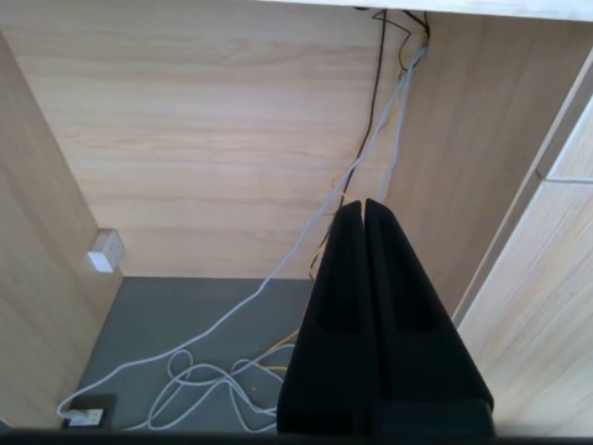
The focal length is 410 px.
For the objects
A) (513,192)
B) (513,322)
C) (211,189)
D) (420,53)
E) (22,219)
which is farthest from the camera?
(211,189)

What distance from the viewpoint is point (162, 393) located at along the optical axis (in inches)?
39.55

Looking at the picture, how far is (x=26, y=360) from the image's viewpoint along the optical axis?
0.857m

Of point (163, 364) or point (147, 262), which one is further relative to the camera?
point (147, 262)

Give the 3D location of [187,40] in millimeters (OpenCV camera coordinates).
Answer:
(-192, -318, 742)

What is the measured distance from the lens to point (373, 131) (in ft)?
2.676

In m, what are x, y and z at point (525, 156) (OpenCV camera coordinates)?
(0.205, -0.059, 0.355)

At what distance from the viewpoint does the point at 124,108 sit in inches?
33.23

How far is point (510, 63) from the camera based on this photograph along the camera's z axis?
0.386 metres

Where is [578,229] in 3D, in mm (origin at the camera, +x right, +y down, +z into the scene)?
(264, 6, 365)

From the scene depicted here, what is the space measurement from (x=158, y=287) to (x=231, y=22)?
0.750 meters

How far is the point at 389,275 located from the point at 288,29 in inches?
28.24

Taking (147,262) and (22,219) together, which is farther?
(147,262)

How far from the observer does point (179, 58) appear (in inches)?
30.13

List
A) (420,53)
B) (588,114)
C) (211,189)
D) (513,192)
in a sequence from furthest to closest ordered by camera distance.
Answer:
1. (211,189)
2. (420,53)
3. (513,192)
4. (588,114)

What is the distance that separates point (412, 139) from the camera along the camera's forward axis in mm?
731

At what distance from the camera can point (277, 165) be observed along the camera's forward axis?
0.910 meters

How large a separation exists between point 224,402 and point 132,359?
26.4 cm

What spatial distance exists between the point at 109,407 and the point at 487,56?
41.54 inches

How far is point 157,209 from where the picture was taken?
3.384 feet

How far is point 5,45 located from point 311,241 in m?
0.722

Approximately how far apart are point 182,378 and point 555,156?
0.960m

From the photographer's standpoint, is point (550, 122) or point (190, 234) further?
point (190, 234)
